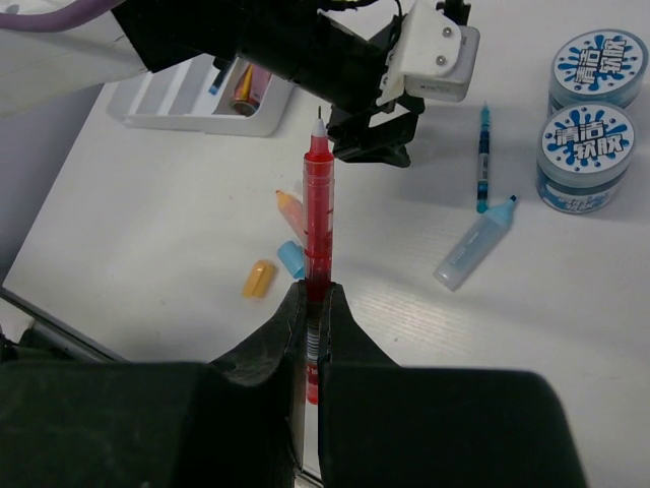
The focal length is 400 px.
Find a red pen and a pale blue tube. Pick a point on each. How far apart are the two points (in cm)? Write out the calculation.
Red pen: at (319, 160), depth ≈ 11.4 cm
Pale blue tube: at (493, 224), depth ≈ 35.9 cm
Gap in the image plane ≈ 14.8 cm
Depth gap = 35.9 - 11.4 = 24.5 cm
Total distance = sqrt(gap in the image plane^2 + depth gap^2) = sqrt(14.8^2 + 24.5^2) = 28.6 cm
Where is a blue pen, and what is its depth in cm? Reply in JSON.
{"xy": [483, 144], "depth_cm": 38.8}
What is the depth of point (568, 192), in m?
0.309
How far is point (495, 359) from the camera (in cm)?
33.1
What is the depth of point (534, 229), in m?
0.350
